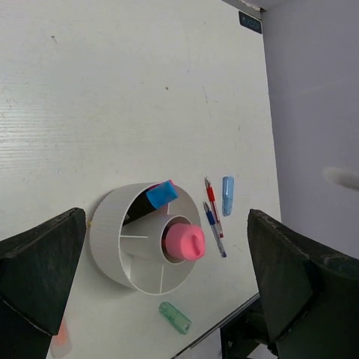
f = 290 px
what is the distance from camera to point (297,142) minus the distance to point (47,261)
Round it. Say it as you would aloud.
Seventy-two centimetres.
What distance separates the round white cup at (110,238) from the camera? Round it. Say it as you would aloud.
Thirty-five centimetres.
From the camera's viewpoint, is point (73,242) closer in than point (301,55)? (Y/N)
Y.
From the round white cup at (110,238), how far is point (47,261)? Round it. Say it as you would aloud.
Twenty-five centimetres.
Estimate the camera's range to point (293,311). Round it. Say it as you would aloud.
Nine centimetres.
